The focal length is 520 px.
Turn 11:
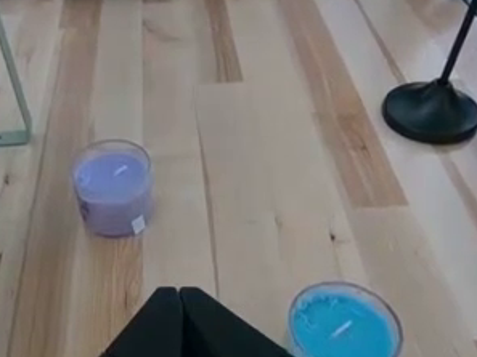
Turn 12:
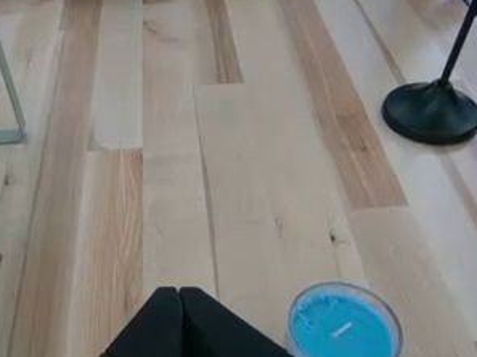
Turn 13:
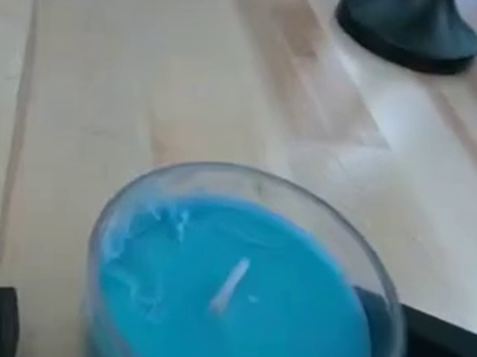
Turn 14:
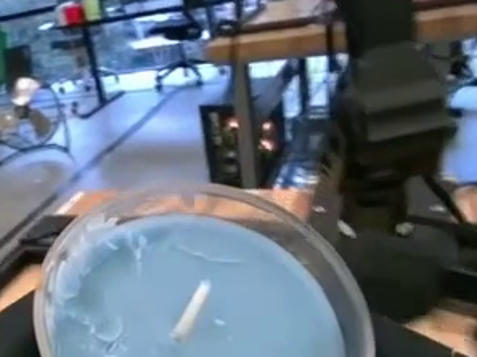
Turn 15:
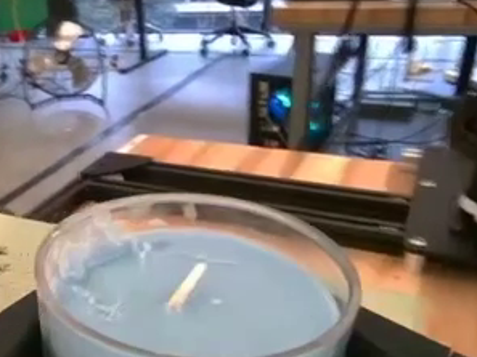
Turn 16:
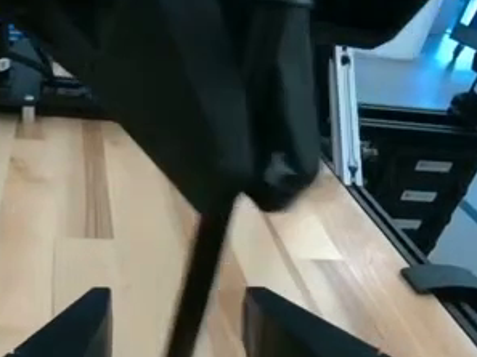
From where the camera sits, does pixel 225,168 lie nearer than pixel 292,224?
Yes.
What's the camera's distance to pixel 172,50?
8.2 cm.
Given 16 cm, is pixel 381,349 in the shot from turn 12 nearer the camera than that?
No.
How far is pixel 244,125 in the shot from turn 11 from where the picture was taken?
44.6 cm.
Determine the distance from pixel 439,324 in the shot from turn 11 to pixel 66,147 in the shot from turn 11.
29.3 cm.
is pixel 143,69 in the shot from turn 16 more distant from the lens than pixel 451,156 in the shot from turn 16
No.
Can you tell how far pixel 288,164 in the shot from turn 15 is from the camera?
62.5 cm.
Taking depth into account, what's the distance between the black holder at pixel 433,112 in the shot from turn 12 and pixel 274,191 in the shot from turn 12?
14.3 cm.
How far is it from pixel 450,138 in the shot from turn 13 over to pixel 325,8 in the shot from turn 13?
10.3 cm.
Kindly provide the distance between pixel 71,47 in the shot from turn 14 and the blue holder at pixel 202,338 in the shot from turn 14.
508.2 cm.
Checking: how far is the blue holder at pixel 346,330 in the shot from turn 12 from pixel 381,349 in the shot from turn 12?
1.8 cm.
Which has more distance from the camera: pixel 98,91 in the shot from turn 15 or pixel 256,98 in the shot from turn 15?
Pixel 98,91 in the shot from turn 15.
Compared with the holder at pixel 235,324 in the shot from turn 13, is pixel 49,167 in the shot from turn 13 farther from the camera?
Yes.
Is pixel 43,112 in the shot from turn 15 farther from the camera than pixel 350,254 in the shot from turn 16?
Yes.
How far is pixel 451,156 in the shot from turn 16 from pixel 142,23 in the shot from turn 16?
67.7 cm.
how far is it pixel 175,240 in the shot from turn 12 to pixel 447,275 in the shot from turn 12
17.0 cm.
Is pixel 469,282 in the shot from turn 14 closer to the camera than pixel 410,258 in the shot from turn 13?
No.
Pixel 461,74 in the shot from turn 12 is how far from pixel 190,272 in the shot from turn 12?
31.9 cm.
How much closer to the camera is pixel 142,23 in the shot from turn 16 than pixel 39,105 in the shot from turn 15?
397.0 cm.
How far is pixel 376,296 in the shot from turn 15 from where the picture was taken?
39.9 cm.
